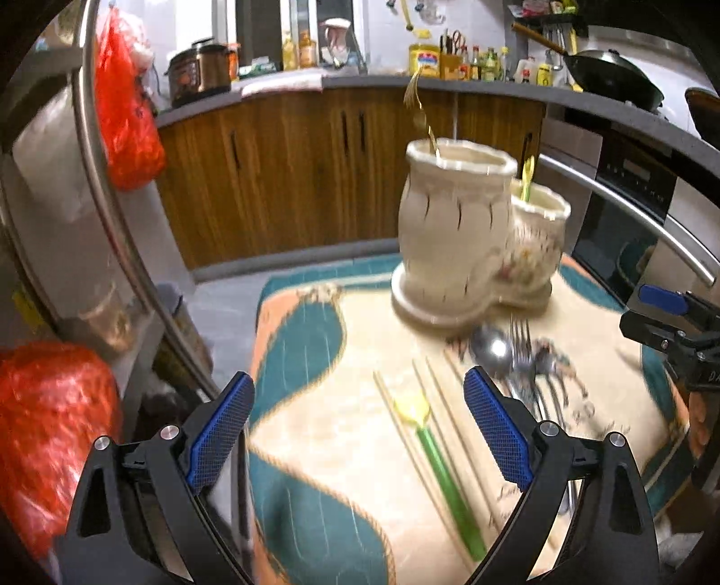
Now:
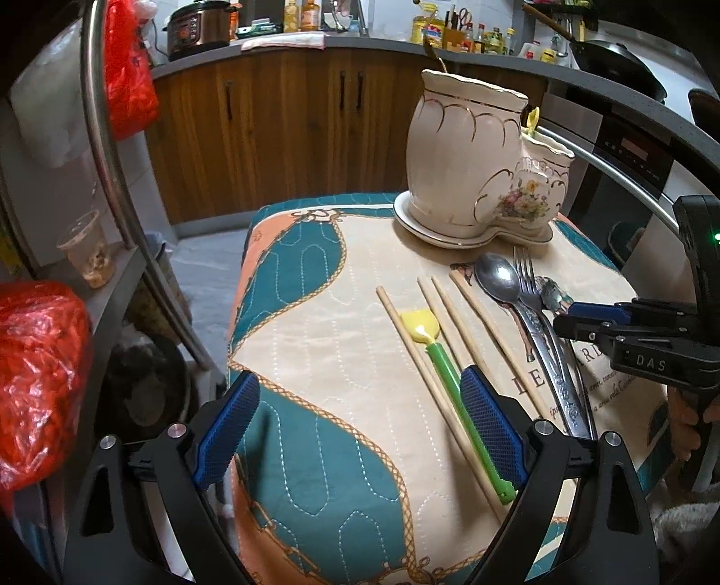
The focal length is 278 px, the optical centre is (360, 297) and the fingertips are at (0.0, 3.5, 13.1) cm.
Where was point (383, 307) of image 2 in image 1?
[379, 392]
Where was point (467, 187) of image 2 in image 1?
[457, 270]
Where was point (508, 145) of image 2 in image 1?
[496, 225]
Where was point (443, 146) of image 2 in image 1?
[430, 233]
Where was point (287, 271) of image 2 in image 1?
[293, 358]
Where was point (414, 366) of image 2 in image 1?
[404, 448]
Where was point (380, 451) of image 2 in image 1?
[371, 519]
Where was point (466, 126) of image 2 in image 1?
[452, 213]
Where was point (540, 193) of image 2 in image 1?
[534, 259]
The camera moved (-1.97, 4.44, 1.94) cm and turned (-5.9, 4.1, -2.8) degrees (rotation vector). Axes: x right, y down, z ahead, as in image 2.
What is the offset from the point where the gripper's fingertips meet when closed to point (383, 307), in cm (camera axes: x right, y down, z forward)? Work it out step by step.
In image 1: (379, 392)
Lens distortion: too large to triangulate
Depth ≈ 19.1 cm
Right of the camera = (x − centre x) × depth ÷ focal length = (383 − 360) × 19.1 ÷ 278 = 1.6 cm
Down from the camera = (y − centre y) × depth ÷ focal length = (307 − 297) × 19.1 ÷ 278 = 0.7 cm
From the fingertips = (right, down, depth) − fingertips = (1.6, 0.7, 19.1) − (0.0, 3.5, 13.1) = (1.6, -2.8, 6.0) cm
If I closed now, would that point be between the fingertips? no
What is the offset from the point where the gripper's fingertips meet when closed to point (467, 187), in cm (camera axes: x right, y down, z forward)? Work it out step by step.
In image 1: (457, 270)
Lens distortion: too large to triangulate
Depth ≈ 18.1 cm
Right of the camera ≈ 7.8 cm
Down from the camera ≈ -8.0 cm
From the fingertips = (right, down, depth) − fingertips = (7.8, -8.0, 18.1) − (0.0, 3.5, 13.1) = (7.8, -11.5, 5.0) cm
If I closed now, would that point be between the fingertips? no
